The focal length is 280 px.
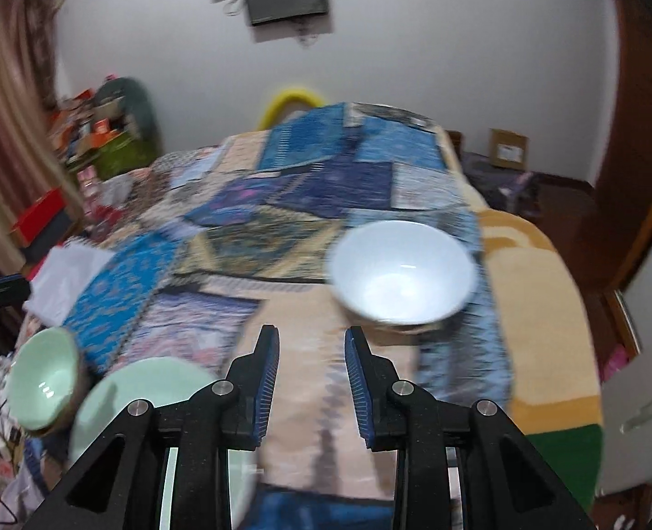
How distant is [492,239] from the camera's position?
0.289 m

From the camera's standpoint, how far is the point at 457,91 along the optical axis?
119.7 cm

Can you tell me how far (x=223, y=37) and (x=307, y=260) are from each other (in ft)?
4.946

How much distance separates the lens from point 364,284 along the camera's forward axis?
0.310 meters

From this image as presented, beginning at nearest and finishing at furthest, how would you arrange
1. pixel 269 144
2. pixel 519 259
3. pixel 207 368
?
pixel 207 368
pixel 519 259
pixel 269 144

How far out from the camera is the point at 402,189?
18.71 inches

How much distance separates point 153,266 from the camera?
39.0cm

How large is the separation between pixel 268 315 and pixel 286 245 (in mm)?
103

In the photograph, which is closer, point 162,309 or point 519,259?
point 519,259

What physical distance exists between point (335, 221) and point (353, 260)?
0.078 meters

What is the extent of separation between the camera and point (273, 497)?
0.158 meters

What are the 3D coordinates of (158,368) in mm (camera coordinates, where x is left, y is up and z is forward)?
(159, -99, 221)

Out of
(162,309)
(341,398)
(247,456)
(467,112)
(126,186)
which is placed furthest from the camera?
(467,112)

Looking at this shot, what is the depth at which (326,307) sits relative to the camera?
0.967 ft

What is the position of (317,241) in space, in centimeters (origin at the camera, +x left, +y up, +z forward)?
(1.0, 2.8, 34.8)

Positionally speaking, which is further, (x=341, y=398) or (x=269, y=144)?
(x=269, y=144)

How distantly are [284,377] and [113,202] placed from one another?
1032mm

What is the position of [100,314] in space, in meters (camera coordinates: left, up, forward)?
(0.338, -0.075, 0.320)

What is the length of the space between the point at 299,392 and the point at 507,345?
0.193 m

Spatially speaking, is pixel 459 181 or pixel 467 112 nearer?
pixel 459 181

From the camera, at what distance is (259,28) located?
1.042 metres

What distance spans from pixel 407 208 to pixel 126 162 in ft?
5.345

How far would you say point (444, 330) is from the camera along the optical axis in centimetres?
24.6
